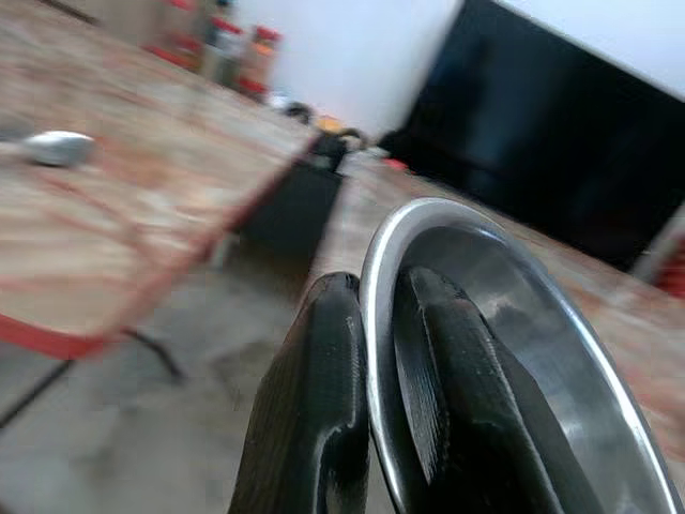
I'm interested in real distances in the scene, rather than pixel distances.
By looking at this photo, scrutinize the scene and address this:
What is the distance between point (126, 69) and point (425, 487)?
0.88 m

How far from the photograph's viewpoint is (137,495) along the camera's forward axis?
82.4cm

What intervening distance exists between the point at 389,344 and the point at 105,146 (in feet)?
1.49

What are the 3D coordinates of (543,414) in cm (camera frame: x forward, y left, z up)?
(6.0, -2.7, -2.2)

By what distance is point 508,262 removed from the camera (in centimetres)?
16.0

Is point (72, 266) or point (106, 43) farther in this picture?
point (106, 43)

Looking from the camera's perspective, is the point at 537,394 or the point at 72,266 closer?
the point at 537,394

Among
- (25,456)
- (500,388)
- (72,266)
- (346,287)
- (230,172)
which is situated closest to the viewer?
(500,388)

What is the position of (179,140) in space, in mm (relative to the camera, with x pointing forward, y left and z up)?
(540, 210, 147)

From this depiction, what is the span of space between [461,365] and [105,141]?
48.2 cm

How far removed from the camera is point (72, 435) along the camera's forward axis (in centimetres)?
86.3

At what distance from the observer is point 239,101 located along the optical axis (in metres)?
0.87

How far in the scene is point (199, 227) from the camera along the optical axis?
1.207 ft

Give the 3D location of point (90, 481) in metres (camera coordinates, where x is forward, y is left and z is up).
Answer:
(0.819, 0.488, -0.422)

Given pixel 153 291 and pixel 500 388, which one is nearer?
pixel 500 388

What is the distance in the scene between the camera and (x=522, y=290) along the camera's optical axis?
16.4cm

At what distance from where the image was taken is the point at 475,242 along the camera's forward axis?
15.2 centimetres

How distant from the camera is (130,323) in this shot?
0.26 m

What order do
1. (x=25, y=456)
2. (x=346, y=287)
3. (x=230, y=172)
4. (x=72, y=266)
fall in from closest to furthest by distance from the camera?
(x=346, y=287) < (x=72, y=266) < (x=230, y=172) < (x=25, y=456)

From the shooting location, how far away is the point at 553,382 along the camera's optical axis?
161 mm

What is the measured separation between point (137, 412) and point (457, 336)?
1051mm

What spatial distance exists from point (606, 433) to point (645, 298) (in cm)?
77.8

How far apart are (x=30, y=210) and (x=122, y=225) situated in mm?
57
